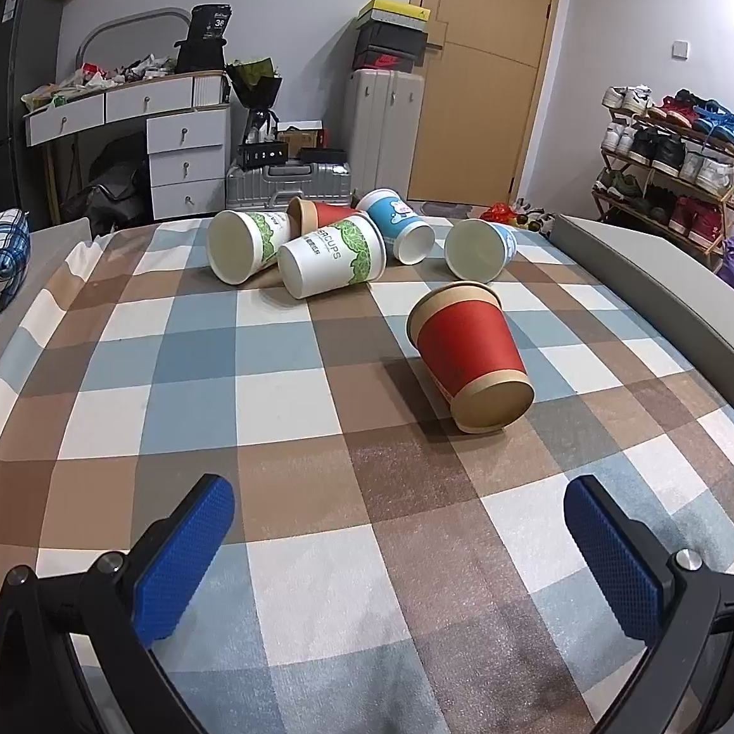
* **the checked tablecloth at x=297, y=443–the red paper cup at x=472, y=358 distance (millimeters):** 112
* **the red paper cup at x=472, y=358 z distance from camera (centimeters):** 22
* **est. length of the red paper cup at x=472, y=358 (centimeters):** 10
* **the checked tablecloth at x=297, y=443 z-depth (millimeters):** 217
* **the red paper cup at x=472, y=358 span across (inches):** 2
